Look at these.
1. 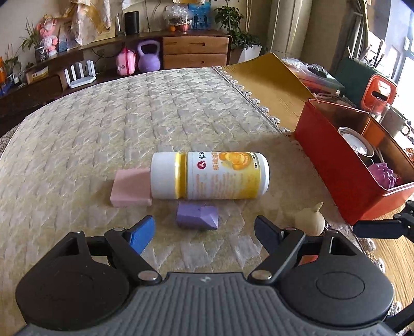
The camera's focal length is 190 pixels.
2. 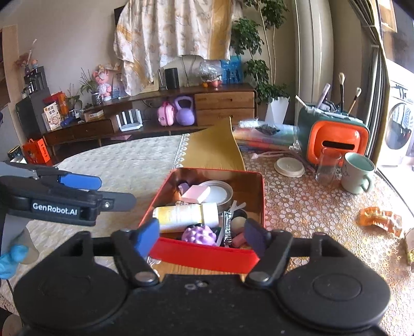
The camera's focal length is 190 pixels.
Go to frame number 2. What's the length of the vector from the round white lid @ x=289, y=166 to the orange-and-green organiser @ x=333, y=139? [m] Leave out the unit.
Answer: 0.141
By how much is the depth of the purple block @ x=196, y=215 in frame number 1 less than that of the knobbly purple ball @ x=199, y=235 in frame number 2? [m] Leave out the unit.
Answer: 0.101
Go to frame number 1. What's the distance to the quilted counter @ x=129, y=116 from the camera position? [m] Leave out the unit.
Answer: 0.295
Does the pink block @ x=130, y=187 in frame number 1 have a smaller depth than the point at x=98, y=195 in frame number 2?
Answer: No.
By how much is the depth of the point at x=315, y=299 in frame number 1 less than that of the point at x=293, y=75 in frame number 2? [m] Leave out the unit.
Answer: 1.402
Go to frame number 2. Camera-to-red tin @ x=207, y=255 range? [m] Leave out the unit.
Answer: 0.245
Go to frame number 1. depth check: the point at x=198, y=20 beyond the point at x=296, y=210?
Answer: Yes.
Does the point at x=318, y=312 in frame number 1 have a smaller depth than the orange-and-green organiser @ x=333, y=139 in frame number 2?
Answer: Yes.
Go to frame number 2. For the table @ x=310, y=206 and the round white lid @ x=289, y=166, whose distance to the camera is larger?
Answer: round white lid
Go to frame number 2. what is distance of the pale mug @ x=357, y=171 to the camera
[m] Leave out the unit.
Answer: 0.323
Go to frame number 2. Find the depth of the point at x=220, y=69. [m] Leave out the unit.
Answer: 1.556
